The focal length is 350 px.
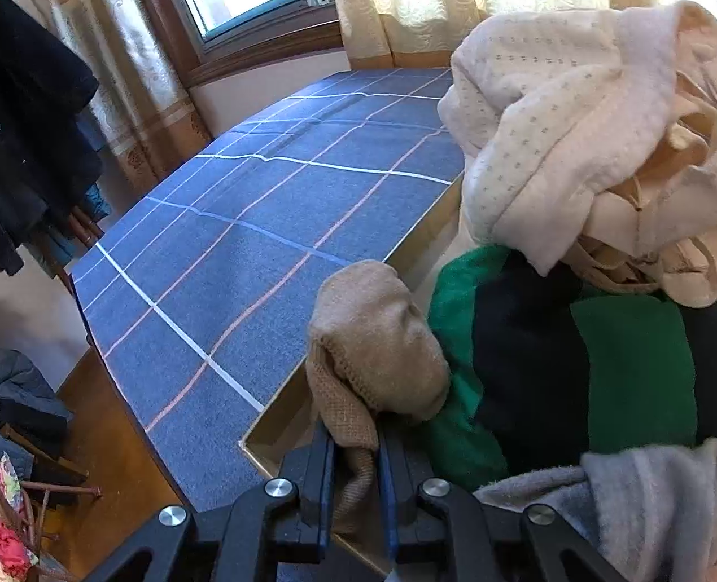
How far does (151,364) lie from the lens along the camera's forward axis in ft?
0.62

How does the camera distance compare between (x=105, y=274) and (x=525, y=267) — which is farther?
(x=105, y=274)

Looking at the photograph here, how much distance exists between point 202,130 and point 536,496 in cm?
138.3

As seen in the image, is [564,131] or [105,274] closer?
[564,131]

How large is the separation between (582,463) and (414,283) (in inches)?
4.44

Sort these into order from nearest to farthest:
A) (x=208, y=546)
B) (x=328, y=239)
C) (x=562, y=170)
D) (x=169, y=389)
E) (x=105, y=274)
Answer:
(x=208, y=546) < (x=562, y=170) < (x=169, y=389) < (x=328, y=239) < (x=105, y=274)

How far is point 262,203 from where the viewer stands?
27.8 cm

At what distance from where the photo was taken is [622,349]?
8.0 centimetres

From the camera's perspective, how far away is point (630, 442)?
6.8cm

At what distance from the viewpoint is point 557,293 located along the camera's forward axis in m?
0.10

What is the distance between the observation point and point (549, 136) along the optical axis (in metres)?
0.08

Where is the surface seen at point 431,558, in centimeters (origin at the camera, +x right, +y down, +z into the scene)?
(1.7, 5.9, 5.9)

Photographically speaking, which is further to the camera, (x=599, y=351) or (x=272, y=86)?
(x=272, y=86)

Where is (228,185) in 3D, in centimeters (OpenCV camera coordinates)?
(-13.1, -11.1, 32.7)

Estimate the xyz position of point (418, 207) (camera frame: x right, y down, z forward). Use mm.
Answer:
(39, -55, 222)

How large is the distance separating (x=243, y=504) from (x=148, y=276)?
25.4 centimetres

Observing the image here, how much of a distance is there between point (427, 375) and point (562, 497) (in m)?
0.06

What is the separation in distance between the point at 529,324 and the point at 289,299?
0.439ft

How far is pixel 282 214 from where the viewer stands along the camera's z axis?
258mm

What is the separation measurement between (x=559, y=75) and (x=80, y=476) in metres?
1.53

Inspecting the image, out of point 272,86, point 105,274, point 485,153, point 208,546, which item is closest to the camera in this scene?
point 208,546

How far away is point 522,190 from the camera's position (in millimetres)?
93

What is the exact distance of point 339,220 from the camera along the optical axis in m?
0.23
